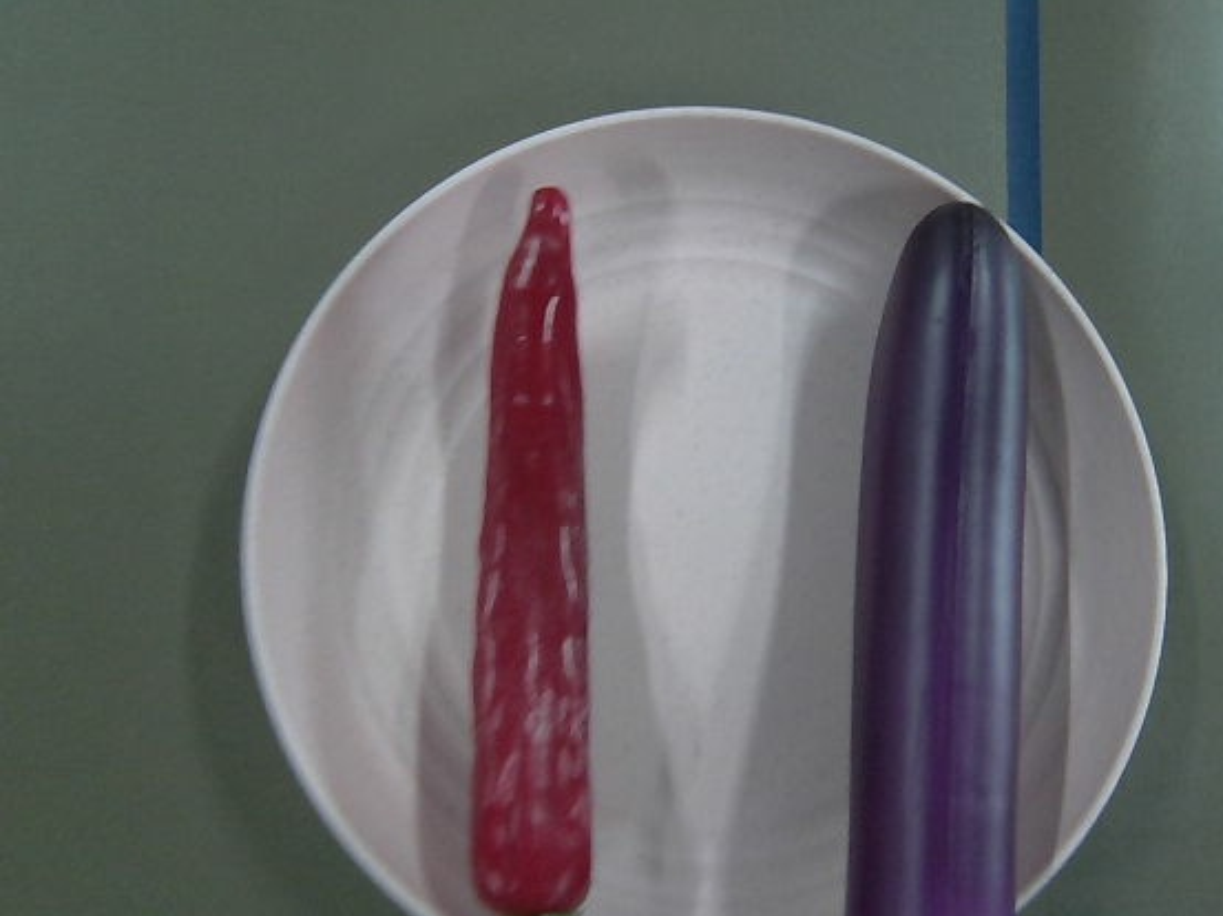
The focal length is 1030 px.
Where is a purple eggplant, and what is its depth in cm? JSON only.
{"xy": [912, 656], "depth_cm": 24.1}
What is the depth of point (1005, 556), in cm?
25.0
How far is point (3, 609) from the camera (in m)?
0.254
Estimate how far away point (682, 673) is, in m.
0.269
